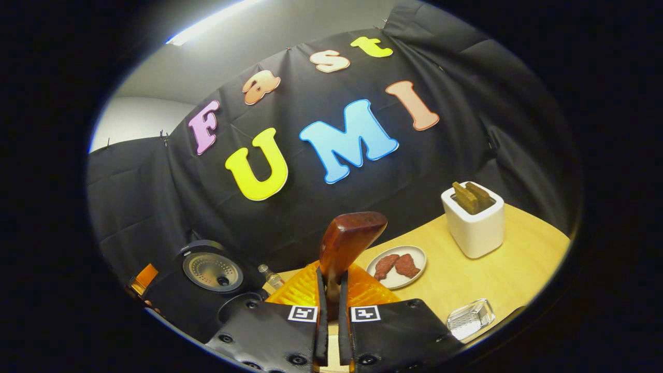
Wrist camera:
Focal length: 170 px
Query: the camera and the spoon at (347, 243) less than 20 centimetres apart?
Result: Yes
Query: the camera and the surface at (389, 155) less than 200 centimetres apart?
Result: Yes
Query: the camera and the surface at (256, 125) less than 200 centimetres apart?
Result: Yes
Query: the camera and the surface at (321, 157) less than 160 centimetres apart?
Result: Yes
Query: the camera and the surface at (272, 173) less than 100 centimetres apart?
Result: Yes
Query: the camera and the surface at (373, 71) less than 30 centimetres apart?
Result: No
